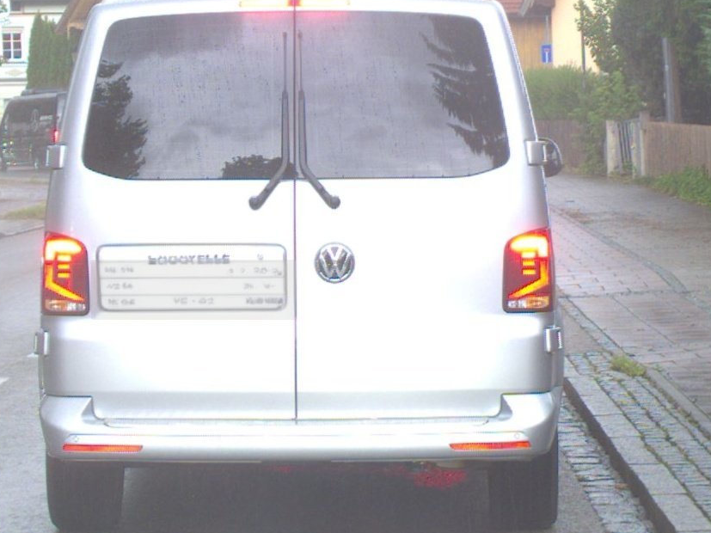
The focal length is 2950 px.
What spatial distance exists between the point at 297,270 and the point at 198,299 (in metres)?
0.40

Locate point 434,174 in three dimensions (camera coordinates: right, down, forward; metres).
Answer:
(0.27, -0.31, 9.87)

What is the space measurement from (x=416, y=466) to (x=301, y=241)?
0.84 metres

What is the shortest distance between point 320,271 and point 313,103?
0.56 metres

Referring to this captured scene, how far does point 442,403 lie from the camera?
9.86m

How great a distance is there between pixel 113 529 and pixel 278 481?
1.93 feet

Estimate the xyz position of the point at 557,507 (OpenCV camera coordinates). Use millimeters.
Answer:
(676, 800, 9906)

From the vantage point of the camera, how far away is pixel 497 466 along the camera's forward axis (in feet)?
32.2

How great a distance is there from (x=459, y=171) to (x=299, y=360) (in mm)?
827

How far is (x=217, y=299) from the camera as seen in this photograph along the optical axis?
32.5ft

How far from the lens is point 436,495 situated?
9.80 meters

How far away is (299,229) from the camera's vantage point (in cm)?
985

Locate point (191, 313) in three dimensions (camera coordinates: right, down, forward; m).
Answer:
(-0.55, 0.16, 9.89)

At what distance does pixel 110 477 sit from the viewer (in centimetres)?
985

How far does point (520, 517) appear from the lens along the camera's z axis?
980 centimetres

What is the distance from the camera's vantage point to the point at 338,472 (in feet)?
32.2

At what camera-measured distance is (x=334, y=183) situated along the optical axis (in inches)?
388
